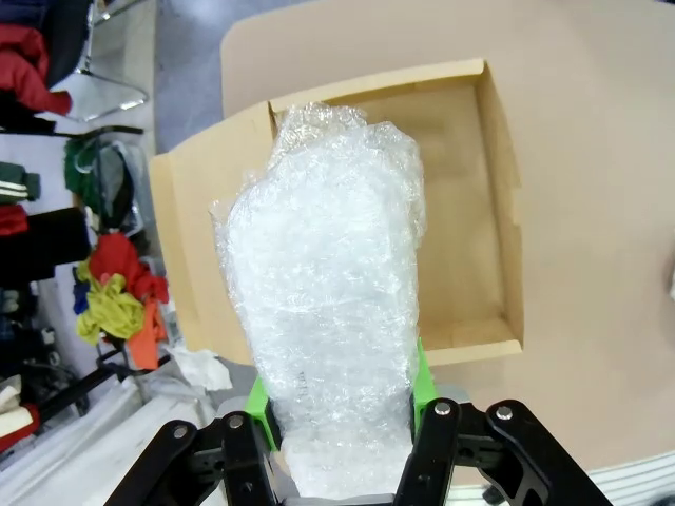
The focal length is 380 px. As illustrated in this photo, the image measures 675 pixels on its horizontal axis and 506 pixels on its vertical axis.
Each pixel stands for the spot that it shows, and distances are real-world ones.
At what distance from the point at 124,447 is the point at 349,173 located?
154.6cm

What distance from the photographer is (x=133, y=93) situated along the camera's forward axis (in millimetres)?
1408

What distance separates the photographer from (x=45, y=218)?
1078 millimetres

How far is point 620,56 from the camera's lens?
29.2cm

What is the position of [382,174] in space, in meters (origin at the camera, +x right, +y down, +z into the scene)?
(0.012, -0.024, 0.105)

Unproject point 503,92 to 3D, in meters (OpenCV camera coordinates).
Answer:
(0.163, -0.167, 0.336)

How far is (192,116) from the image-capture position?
1.361 metres

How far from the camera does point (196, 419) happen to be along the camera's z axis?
151.8cm

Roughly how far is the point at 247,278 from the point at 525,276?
33.4 cm

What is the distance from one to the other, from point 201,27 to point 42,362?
1.942m

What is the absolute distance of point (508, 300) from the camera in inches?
13.51

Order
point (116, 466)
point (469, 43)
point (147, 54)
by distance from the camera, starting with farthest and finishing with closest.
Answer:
point (147, 54) → point (116, 466) → point (469, 43)

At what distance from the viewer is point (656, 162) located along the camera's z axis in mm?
304

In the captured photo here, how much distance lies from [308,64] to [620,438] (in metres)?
0.595

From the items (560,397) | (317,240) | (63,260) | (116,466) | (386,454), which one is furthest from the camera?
(63,260)

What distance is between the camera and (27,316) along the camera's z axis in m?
1.809

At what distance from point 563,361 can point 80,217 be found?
1.536m

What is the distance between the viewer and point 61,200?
61.64 inches

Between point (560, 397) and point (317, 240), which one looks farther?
point (560, 397)

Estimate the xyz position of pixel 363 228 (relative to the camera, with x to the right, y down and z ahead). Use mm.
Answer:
(6, -9, 105)

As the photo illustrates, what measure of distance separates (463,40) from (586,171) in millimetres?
183

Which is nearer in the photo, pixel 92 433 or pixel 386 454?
pixel 386 454

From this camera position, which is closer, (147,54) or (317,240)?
(317,240)
